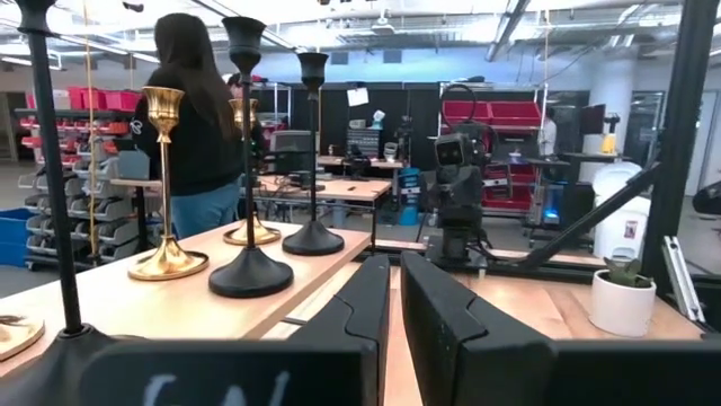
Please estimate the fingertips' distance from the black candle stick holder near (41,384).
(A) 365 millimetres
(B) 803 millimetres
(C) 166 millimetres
(C)

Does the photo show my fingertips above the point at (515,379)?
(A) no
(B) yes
(B)

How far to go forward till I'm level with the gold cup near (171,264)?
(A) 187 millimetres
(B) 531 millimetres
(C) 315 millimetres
(A)

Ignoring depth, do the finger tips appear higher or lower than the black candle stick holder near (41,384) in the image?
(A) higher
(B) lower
(A)

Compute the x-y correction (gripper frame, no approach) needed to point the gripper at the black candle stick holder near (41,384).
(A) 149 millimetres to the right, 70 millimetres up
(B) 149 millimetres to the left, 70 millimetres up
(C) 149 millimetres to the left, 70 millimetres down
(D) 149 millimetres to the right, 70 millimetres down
(C)

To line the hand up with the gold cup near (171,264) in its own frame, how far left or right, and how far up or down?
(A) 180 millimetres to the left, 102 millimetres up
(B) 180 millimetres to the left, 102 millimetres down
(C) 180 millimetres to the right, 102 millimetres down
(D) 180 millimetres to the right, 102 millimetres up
(B)

